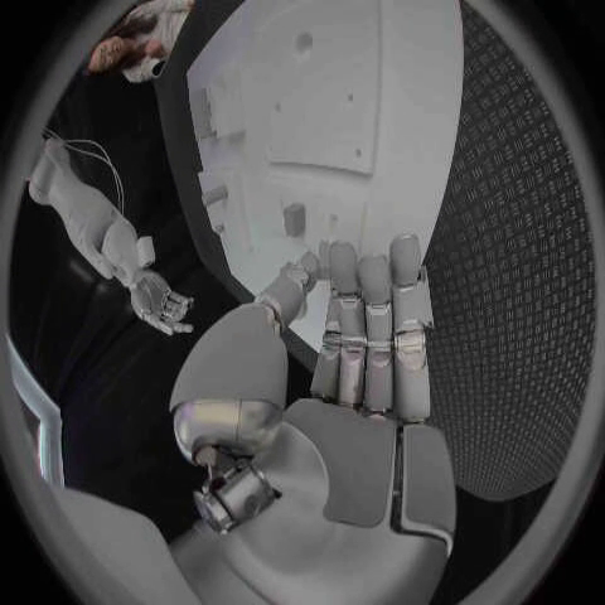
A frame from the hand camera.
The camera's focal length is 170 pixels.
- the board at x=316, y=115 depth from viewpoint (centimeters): 9.5
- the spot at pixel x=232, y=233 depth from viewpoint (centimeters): 26.6
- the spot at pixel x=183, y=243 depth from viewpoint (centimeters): 92.6
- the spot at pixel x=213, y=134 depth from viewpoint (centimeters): 17.3
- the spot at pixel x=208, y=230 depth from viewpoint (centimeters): 39.3
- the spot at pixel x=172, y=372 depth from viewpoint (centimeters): 67.6
